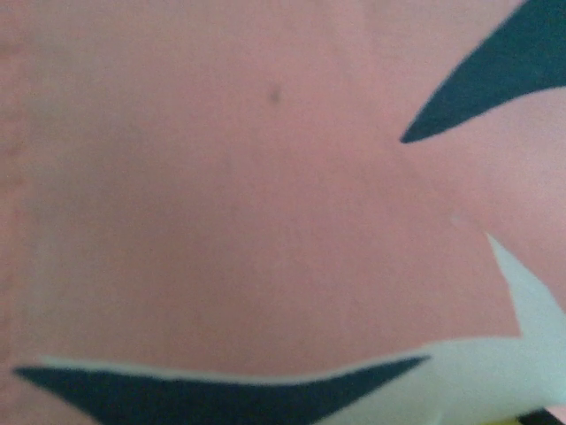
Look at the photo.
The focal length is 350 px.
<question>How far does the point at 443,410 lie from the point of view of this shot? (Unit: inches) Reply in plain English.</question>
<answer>Relative to the camera, the point at 443,410 sits at a depth of 2 inches.</answer>
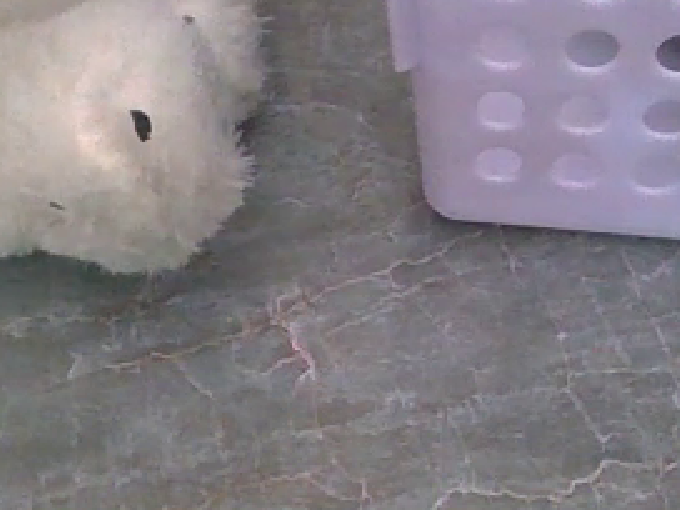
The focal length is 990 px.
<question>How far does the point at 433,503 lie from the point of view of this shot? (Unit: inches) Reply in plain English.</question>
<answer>Relative to the camera, the point at 433,503 sits at a depth of 7 inches.</answer>
